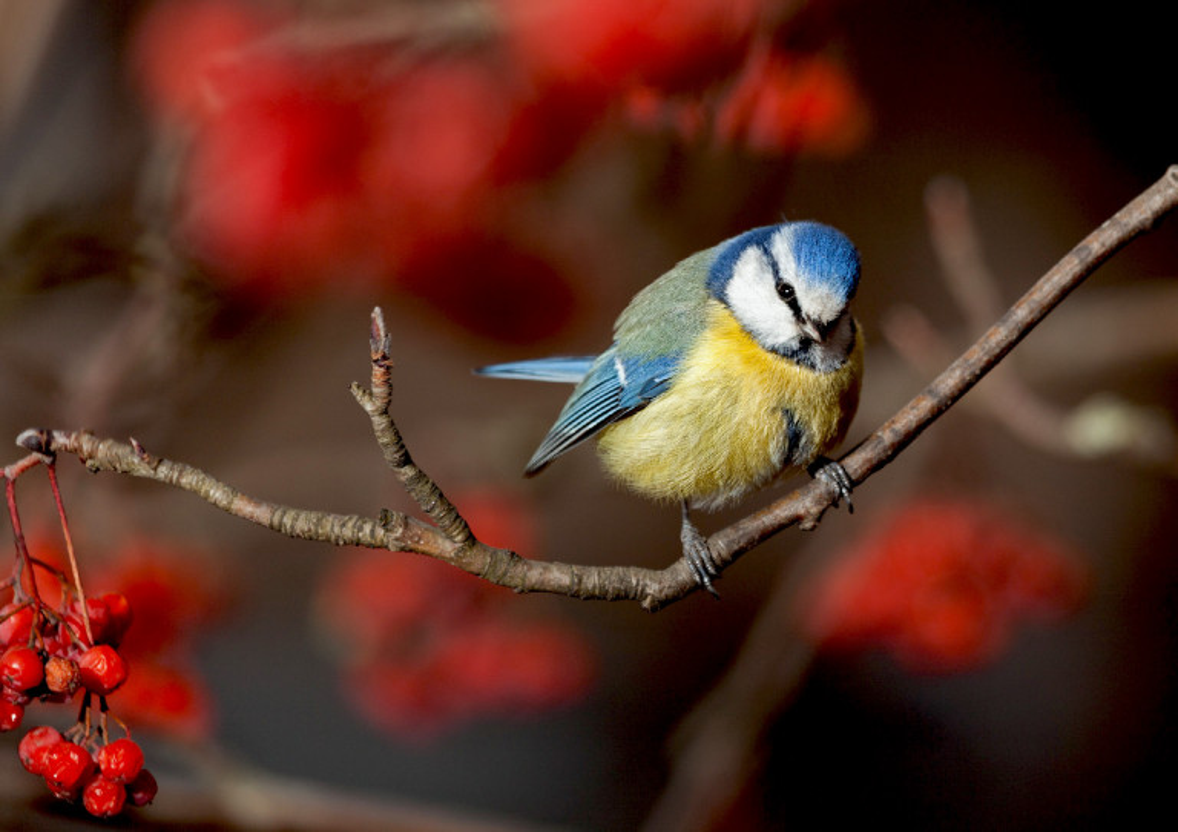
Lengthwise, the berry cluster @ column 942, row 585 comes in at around 67 mm.
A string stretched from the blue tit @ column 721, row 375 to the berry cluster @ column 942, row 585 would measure 111 mm.
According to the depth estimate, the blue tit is 360 mm from the camera.
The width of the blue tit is 59 mm.
